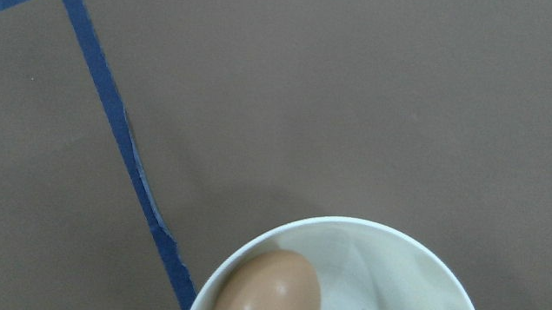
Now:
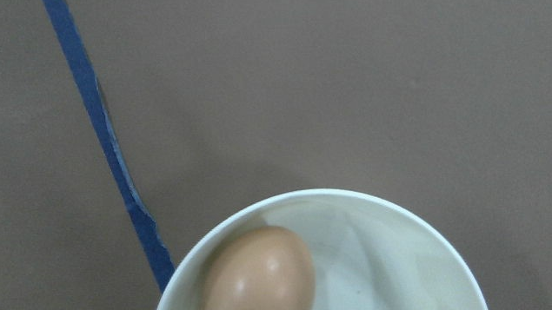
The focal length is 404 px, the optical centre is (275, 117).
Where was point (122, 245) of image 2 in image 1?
[145, 263]
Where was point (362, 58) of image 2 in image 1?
[368, 93]
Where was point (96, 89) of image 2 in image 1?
[124, 118]
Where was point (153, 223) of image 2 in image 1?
[174, 243]
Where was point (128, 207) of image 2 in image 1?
[151, 228]
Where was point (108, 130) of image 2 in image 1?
[134, 157]
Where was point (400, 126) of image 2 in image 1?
[402, 155]
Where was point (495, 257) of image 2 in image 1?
[490, 278]
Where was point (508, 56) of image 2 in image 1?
[502, 92]
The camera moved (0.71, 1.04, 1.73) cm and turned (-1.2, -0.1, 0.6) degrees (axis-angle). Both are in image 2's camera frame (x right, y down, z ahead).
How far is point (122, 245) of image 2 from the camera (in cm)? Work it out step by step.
Same point in image 1: (145, 263)
Lens distortion: small
Corrected for the turn = (145, 263) rotated by (1.2, 0.1, -0.6) degrees = (148, 255)
Parallax in x = 148 - 122 = 26 px
Pixels from centre = 148 - 275 = -127 px
Depth = (focal length * move right - pixels from centre * move ahead) / parallax = (404 * 0.71 - (-127) * 1.73) / 26 = (286.84 - (-219.71)) / 26 = 506.55 / 26 = 19.5 cm
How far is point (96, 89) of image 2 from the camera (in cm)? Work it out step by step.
Same point in image 1: (124, 118)
Lens distortion: small
Corrected for the turn = (124, 118) rotated by (1.2, 0.1, -0.6) degrees = (125, 111)
Parallax in x = 125 - 96 = 29 px
Pixels from centre = 125 - 275 = -150 px
Depth = (focal length * move right - pixels from centre * move ahead) / parallax = (404 * 0.71 - (-150) * 1.73) / 29 = (286.84 - (-259.5)) / 29 = 546.34 / 29 = 18.8 cm
